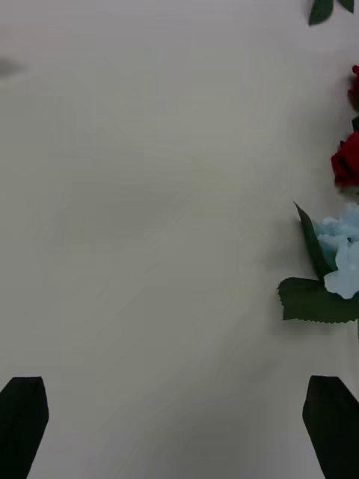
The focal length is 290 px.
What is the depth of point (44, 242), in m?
0.26
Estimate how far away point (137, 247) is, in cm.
28.2
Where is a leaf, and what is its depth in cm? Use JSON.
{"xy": [297, 298], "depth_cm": 28.9}
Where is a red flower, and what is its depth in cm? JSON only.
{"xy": [345, 165], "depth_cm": 36.3}
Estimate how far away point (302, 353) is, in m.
0.32
